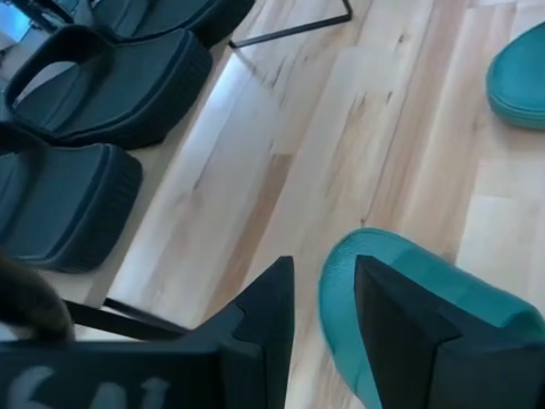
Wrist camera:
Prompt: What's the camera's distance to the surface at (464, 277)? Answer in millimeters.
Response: 196 millimeters.

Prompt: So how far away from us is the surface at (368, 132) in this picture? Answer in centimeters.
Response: 35 centimeters.

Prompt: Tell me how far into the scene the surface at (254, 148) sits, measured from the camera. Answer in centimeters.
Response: 43 centimeters.

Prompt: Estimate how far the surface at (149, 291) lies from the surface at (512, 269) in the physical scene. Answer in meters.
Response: 0.35 meters.

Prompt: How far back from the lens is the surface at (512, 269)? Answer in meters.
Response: 0.23 meters.

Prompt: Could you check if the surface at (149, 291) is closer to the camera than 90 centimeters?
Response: Yes.

